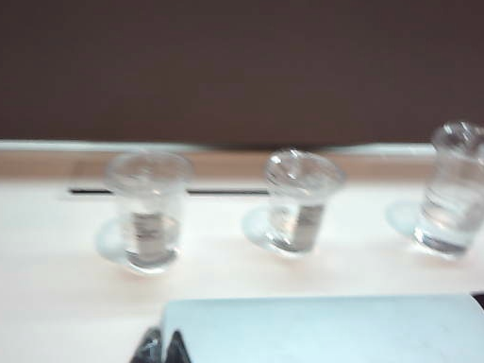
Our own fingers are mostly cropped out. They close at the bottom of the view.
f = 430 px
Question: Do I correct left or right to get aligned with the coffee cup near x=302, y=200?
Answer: right

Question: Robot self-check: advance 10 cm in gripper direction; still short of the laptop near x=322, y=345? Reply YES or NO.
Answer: YES

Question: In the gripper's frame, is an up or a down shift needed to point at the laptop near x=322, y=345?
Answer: down

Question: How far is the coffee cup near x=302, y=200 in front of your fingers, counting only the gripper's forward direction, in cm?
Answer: approximately 33.3 cm

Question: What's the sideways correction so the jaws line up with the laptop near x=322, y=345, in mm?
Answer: 112 mm to the right

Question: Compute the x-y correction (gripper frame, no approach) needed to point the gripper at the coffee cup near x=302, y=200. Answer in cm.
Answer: 11.0 cm to the right and 17.2 cm down

